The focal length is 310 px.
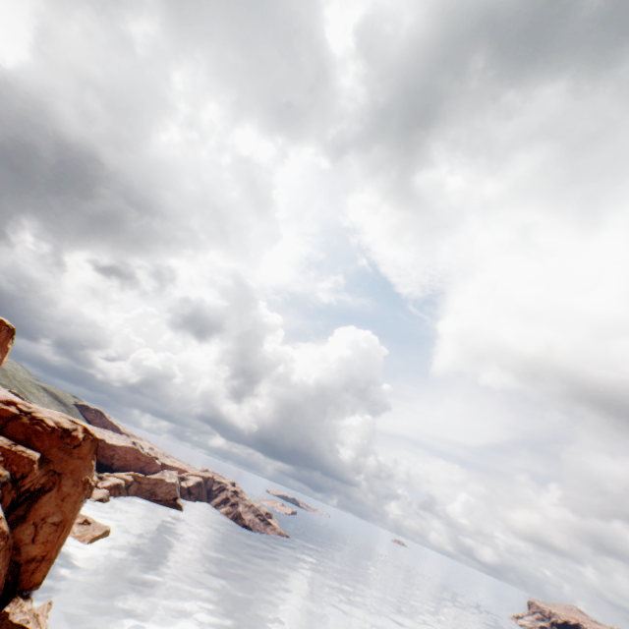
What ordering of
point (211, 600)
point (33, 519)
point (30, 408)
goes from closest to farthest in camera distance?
point (33, 519)
point (30, 408)
point (211, 600)

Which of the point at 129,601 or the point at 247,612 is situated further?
the point at 247,612

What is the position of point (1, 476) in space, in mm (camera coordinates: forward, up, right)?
(36781, -18908, -36609)

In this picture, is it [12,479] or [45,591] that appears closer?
[12,479]

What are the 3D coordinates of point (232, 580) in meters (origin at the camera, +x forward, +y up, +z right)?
(69.12, -58.43, -18.04)

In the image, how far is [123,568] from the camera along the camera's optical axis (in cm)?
5578

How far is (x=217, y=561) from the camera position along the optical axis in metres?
76.4

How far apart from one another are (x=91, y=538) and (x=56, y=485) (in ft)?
85.4

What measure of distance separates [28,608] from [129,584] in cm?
1968

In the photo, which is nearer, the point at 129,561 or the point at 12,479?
the point at 12,479

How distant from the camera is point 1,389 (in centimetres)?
4403

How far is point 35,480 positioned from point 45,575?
1481 cm

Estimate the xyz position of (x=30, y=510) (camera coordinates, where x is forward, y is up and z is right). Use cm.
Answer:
(4062, -2533, -3663)

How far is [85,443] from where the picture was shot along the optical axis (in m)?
49.2

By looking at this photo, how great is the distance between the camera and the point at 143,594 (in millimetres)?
50562

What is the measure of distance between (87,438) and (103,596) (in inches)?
883

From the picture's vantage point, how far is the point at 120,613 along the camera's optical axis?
43.6 meters

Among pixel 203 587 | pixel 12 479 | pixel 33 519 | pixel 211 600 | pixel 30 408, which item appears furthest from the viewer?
pixel 203 587

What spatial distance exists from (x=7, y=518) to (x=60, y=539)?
1008 cm

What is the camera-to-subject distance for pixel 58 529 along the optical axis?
4344 cm

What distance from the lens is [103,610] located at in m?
42.9

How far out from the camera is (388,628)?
7806 cm

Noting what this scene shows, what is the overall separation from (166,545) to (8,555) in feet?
154
